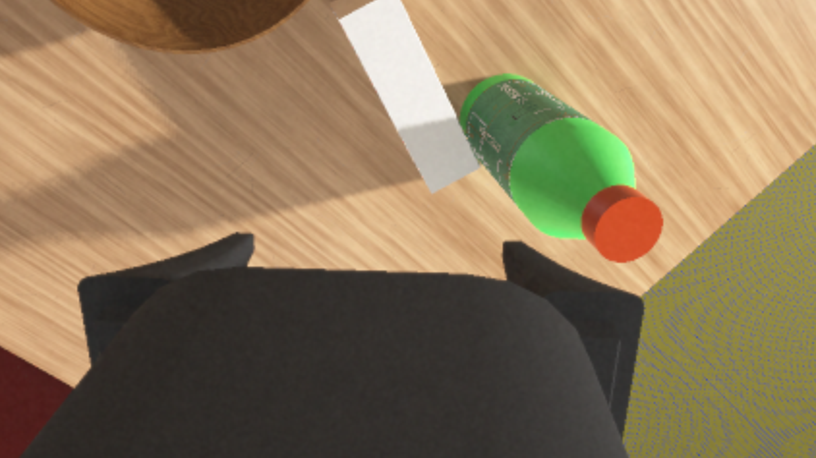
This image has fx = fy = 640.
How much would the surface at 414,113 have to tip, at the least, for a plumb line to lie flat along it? 90 deg
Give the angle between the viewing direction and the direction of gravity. 29 deg
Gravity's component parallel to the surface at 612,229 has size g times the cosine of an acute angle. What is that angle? 90 deg
